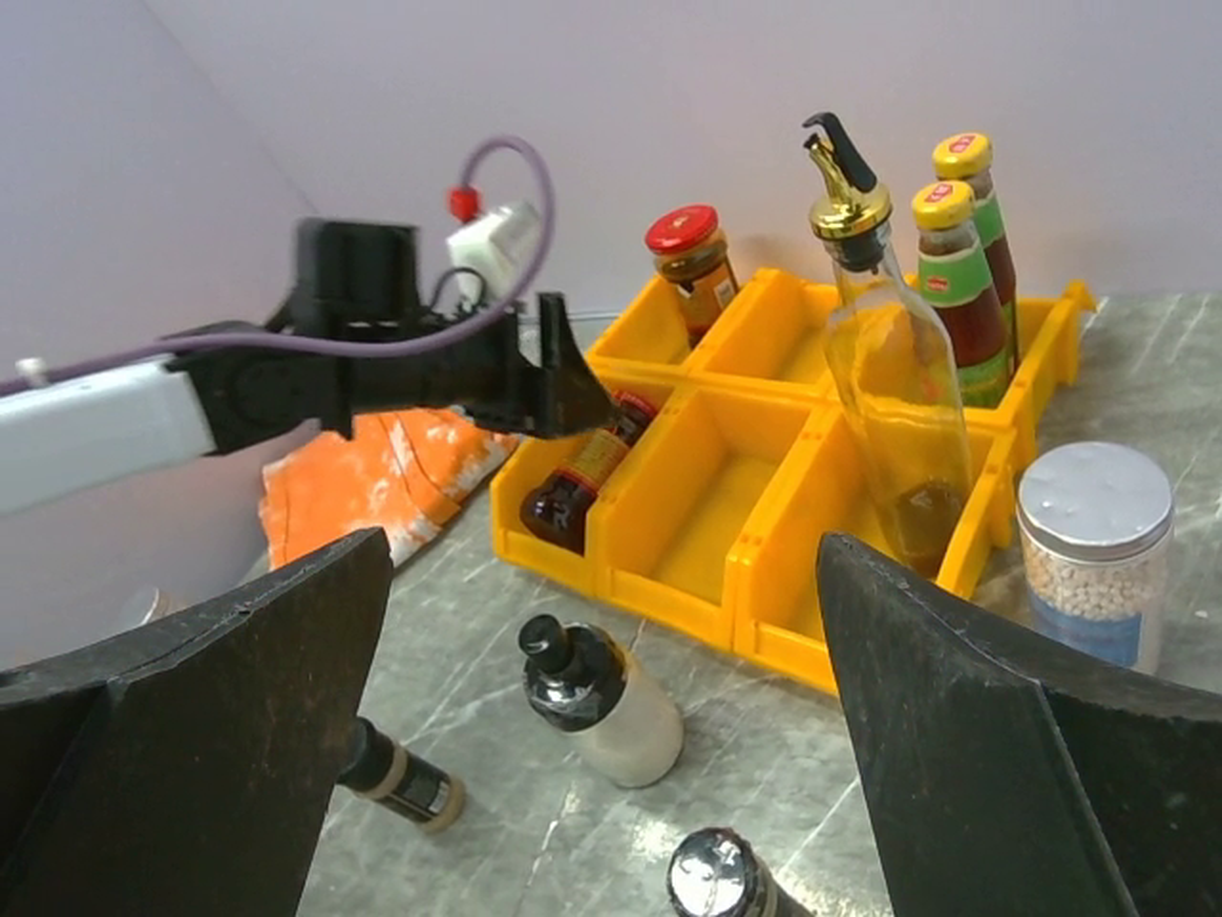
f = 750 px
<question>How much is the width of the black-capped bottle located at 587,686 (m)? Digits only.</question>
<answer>0.056</answer>
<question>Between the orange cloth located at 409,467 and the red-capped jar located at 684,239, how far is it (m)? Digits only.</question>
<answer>0.348</answer>
